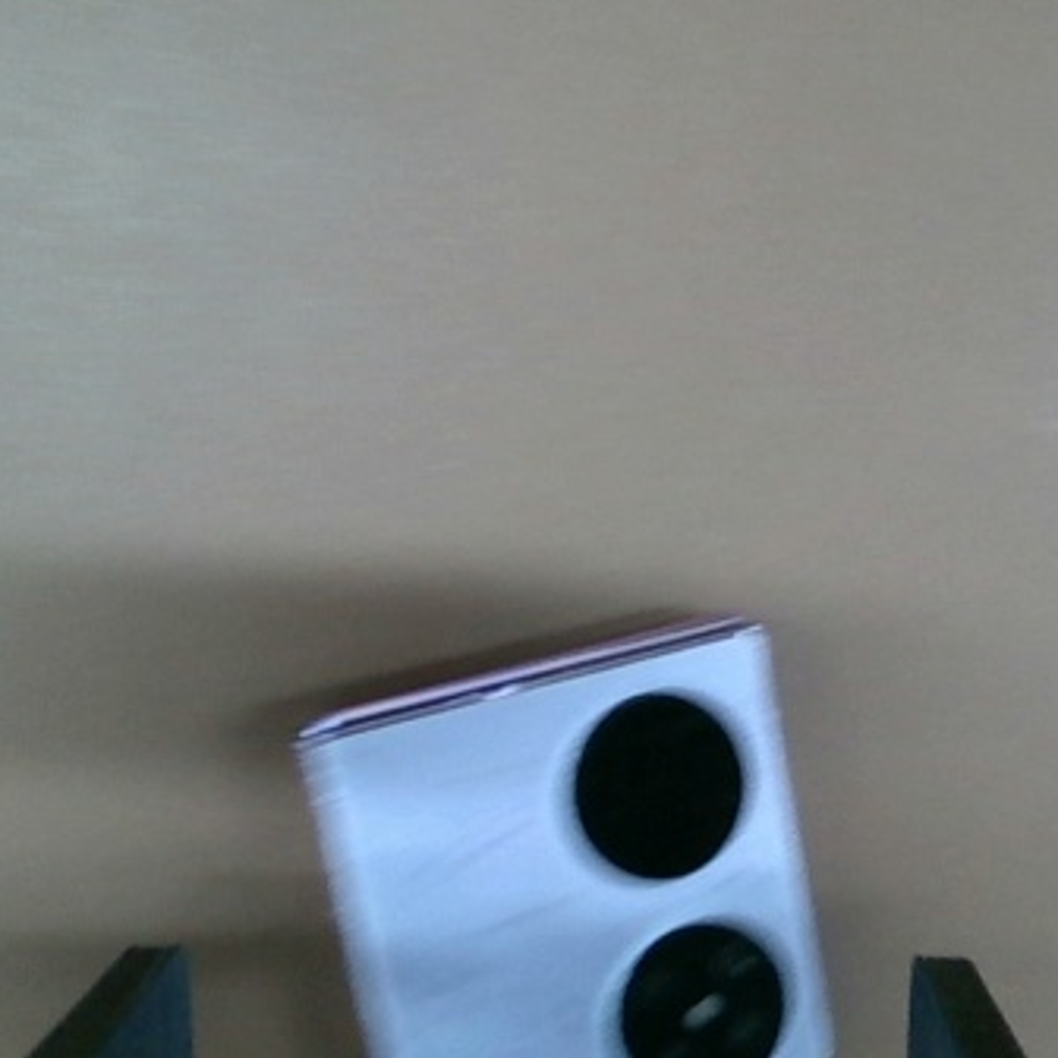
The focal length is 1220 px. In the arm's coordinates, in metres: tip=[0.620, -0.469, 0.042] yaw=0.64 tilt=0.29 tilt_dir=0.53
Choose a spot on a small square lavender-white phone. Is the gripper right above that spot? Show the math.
Small square lavender-white phone: at (562, 949)
Going straight down, the gripper lands at: (542, 959)
Error right in the picture ≈ 0.003 m
Error up in the picture ≈ 0.001 m
Picture right, in the arm's axes = (cos(yaw), sin(yaw)) = (cos(0.64), sin(0.64)) = (0.802, 0.597)
Picture up, in the arm's axes = (-sin(yaw), cos(yaw)) = (-0.597, 0.802)
Move = error right · picture right + error up · picture up = 0.003 · (0.802, 0.597) + 0.001 · (-0.597, 0.802) = (0.002, 0.003) m
New position = tip + move = (0.620, -0.469) + (0.002, 0.003) = (0.622, -0.466) m
Length of the move = √(0.002² + 0.003²) = 0.004 m
Lined up (within 0.02 m)? 0.004 < 0.02, so yes
